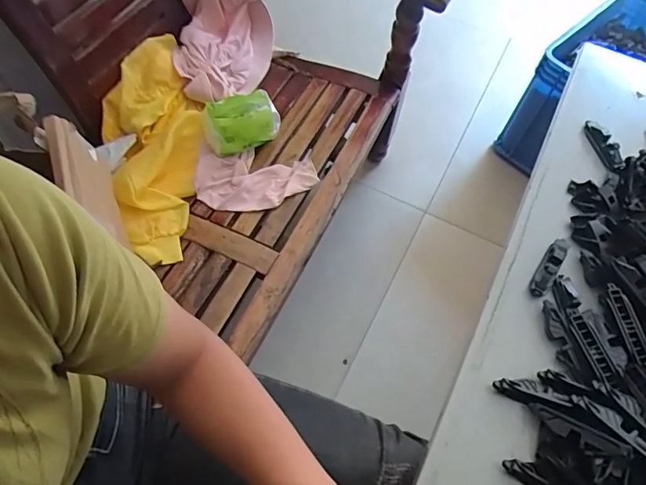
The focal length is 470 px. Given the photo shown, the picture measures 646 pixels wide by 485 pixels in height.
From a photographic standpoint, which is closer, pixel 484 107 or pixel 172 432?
pixel 172 432

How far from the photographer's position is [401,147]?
1387 millimetres

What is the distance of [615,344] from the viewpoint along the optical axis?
449mm

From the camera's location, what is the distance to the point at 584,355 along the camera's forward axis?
442mm

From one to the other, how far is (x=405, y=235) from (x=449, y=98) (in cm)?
57.7

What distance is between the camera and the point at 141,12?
96.9 cm

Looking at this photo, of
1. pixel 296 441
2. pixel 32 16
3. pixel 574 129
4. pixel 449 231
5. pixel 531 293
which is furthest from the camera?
pixel 449 231

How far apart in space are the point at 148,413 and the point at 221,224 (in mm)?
405

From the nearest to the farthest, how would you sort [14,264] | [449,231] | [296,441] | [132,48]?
1. [14,264]
2. [296,441]
3. [132,48]
4. [449,231]

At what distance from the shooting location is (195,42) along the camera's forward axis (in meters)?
1.069

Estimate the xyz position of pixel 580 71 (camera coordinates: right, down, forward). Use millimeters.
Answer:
(368, -243, 664)

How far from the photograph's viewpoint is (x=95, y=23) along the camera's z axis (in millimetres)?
853

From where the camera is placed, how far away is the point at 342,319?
109.1cm

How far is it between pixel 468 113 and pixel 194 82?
37.93 inches

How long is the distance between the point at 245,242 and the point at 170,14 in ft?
1.941

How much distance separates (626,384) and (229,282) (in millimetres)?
555

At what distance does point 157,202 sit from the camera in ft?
2.763

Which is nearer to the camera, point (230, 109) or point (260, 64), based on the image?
point (230, 109)

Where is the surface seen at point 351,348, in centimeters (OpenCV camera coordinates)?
(6.4, 23.9, 104.8)

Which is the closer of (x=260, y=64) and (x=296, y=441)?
(x=296, y=441)

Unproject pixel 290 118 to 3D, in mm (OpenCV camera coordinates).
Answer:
(-70, -265, 996)

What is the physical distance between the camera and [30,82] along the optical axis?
2.873ft

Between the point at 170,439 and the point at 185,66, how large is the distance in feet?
2.649
